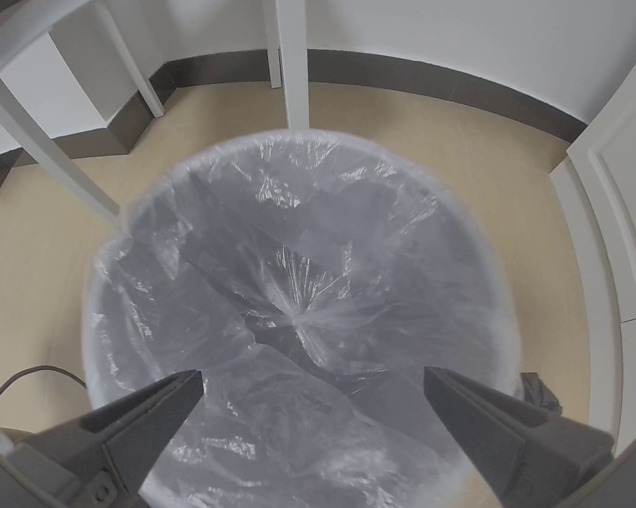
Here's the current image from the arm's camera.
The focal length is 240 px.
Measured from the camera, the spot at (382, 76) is 53.1 cm away.
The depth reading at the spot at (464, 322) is 11.6 cm.
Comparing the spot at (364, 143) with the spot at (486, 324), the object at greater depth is the spot at (364, 143).
